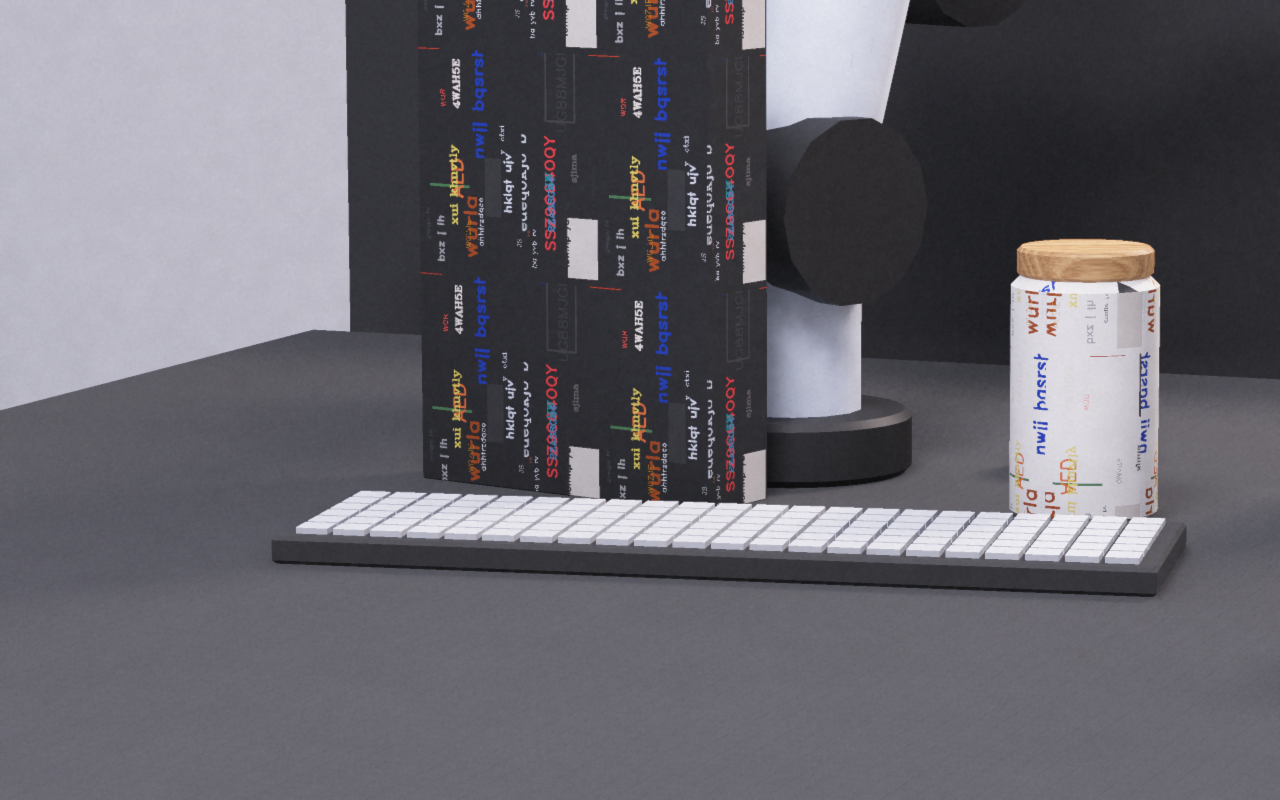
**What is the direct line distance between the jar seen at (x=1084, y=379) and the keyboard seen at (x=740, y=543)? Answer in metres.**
0.22

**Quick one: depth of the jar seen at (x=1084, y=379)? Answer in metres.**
2.17

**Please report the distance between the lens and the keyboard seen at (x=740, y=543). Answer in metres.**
2.06

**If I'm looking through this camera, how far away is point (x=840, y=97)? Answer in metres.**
2.33

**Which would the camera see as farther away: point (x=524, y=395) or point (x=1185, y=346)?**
point (x=1185, y=346)

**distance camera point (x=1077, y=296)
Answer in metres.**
2.17

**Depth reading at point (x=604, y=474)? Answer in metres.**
2.29

